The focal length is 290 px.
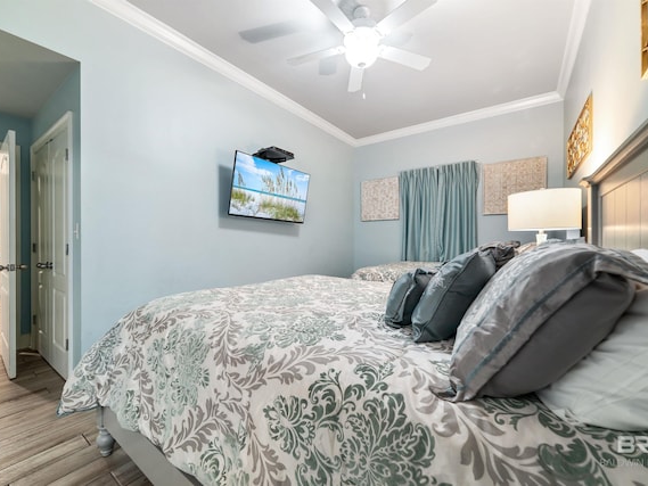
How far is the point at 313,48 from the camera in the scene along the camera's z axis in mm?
2528

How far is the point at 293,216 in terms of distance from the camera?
3468 mm

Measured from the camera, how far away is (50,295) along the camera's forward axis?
2629 mm

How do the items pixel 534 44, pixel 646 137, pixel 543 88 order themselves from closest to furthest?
1. pixel 646 137
2. pixel 534 44
3. pixel 543 88

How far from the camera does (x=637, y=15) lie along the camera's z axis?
1175mm

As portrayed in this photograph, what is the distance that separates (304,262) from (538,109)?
333 cm

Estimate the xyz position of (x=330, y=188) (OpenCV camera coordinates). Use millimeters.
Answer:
(104, -815, 4284)

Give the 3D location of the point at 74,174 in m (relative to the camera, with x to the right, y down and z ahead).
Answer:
(-1.74, -0.48, 2.03)

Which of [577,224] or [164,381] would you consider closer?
[164,381]

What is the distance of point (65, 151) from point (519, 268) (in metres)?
2.94

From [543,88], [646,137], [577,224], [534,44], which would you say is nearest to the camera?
[646,137]

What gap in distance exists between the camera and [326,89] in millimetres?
3178

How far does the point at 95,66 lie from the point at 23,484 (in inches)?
96.6

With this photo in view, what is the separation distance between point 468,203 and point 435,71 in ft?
5.49

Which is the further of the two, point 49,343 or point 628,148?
point 49,343

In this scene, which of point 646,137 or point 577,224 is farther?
point 577,224

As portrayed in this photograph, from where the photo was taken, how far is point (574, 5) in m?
2.03

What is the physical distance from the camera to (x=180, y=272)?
250 centimetres

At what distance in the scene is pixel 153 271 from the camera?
7.61 feet

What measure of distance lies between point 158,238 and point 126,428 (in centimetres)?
148

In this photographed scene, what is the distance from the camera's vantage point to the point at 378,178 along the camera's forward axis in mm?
4497

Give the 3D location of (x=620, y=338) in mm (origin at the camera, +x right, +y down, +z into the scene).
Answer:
(583, 189, 555)

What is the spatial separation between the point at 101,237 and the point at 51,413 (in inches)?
46.5
